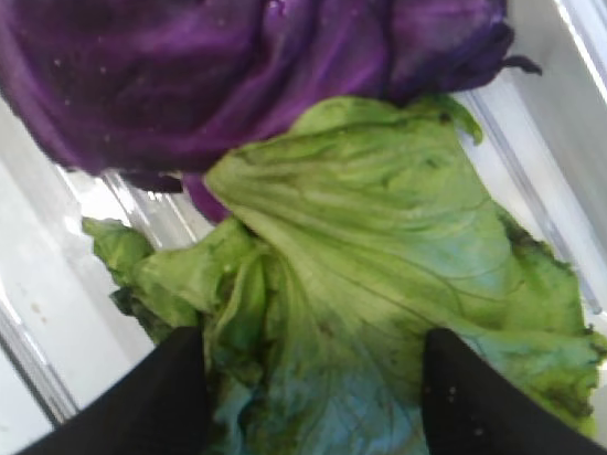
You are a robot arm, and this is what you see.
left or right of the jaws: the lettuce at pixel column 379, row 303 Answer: right
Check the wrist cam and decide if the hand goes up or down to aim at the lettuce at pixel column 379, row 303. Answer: up
